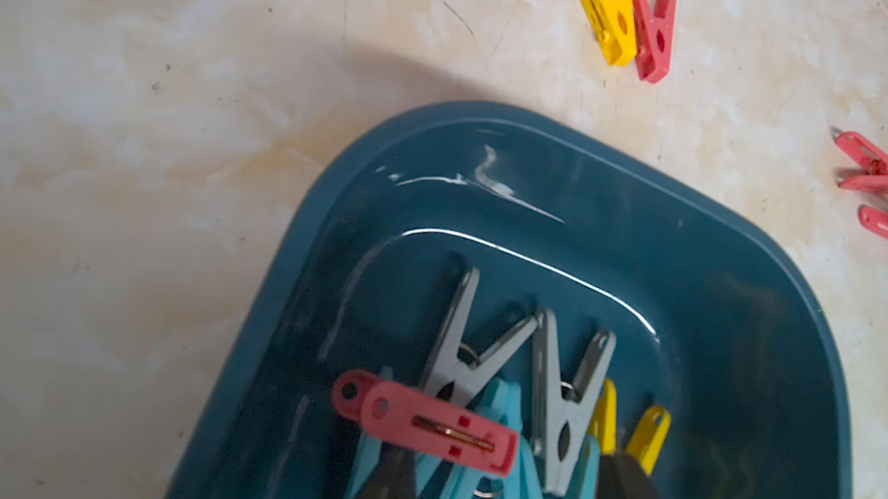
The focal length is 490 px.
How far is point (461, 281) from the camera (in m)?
0.17
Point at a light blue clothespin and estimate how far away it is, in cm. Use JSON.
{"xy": [493, 403], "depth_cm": 15.7}
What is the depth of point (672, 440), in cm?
18.5
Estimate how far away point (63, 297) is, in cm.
13.3
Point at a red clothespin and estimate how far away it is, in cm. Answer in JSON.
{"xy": [406, 418], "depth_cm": 12.4}
